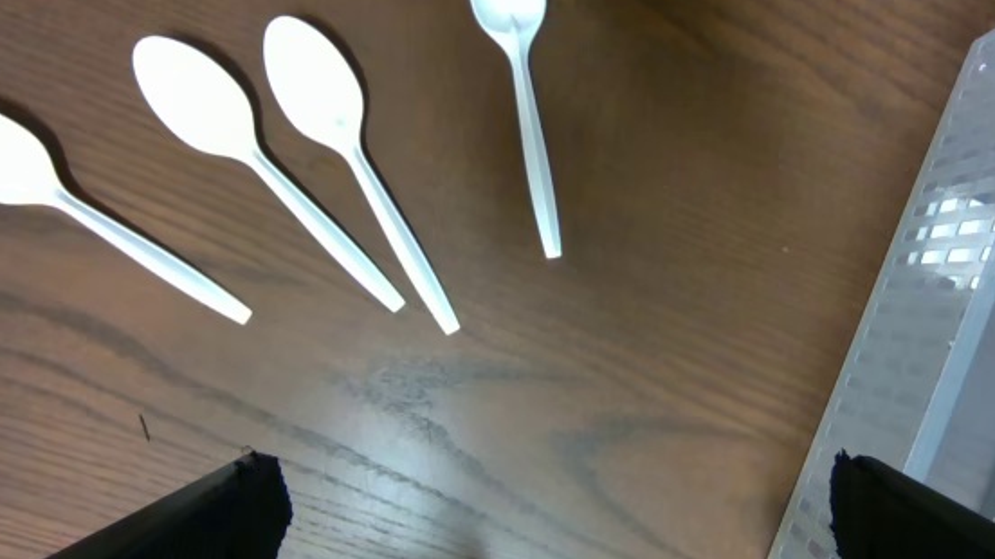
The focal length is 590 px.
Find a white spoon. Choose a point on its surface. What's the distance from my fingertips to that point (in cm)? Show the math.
Where the fingertips would meet: pixel (546, 487), depth: about 9.5 cm
White spoon: pixel (197, 100), depth: about 27.5 cm
Forward = object depth - fingertip depth = 27.5 - 9.5 = 18.0 cm
Right of the fingertips: about -16.7 cm
Down from the fingertips: about -11.9 cm
Distance = sqrt(forward^2 + right^2 + down^2) = sqrt(18.0^2 + (-16.7)^2 + (-11.9)^2) = 27.3 cm
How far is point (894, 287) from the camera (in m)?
0.29
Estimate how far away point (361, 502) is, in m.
0.29
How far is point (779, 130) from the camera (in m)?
0.31
